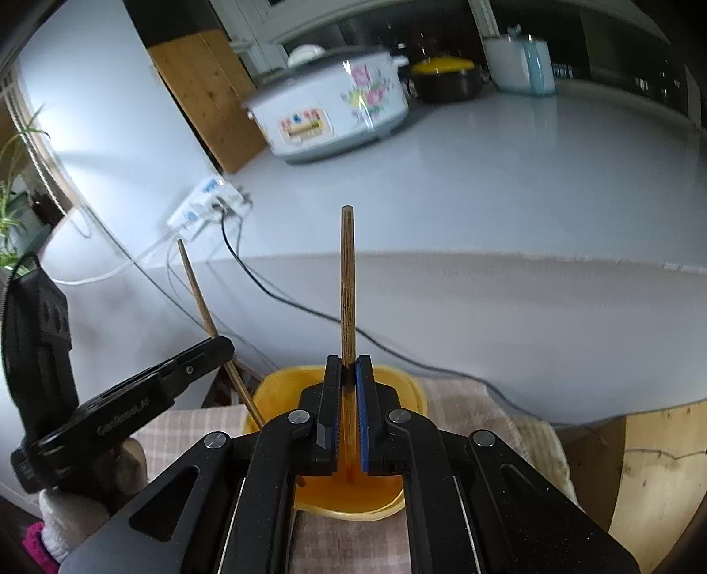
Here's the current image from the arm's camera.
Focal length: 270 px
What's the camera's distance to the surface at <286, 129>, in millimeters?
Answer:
334 mm
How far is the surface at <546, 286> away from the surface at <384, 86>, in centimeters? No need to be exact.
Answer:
34 cm
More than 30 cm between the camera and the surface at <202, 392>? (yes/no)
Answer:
yes
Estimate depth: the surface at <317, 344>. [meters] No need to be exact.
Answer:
0.40 m
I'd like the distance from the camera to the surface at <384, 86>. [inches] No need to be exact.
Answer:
12 in
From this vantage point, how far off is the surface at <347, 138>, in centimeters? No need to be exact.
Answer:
34 cm
